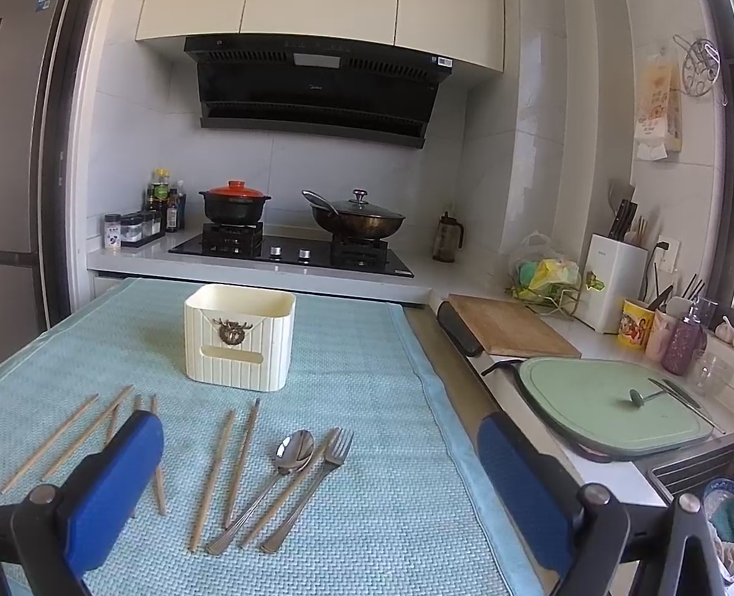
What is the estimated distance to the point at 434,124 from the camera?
1445 mm

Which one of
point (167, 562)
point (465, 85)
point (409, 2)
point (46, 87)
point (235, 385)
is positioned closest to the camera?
point (167, 562)

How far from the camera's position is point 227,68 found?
3.629 ft

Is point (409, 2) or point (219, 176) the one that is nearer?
point (409, 2)

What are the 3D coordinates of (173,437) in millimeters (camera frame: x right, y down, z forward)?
(-234, 174, 406)

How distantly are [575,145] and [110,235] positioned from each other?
1.437 metres

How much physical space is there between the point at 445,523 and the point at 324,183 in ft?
4.417

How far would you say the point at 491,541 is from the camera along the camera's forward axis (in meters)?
0.329

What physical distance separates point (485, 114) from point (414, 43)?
381mm

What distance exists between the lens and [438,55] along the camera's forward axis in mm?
1027

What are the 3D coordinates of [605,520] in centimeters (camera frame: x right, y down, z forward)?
(5.6, 4.9, 6.3)

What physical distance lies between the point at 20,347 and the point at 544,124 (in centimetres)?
187.8

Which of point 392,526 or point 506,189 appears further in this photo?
point 506,189

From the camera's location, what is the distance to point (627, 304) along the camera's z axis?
0.819m

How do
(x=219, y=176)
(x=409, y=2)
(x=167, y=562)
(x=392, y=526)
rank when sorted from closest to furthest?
(x=167, y=562) → (x=392, y=526) → (x=409, y=2) → (x=219, y=176)

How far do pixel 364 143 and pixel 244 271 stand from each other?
79.0cm

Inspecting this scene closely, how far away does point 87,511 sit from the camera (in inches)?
2.33

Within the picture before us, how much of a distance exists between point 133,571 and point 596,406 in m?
0.602

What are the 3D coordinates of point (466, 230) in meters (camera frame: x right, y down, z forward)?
(0.375, -0.251, 1.384)

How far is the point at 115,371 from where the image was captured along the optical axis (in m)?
0.505

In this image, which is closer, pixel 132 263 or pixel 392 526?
pixel 392 526

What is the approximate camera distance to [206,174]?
1.401 metres

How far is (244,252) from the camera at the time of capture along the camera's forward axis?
1132 millimetres
